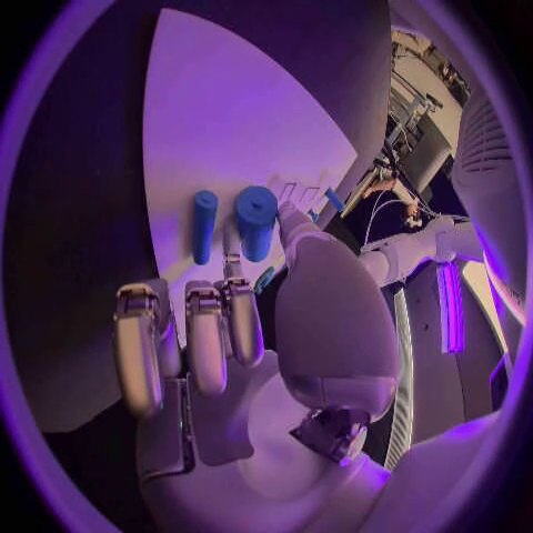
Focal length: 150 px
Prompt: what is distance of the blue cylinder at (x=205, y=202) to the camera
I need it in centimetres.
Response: 8.1 centimetres.

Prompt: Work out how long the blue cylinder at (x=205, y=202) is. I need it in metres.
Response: 0.046 metres.

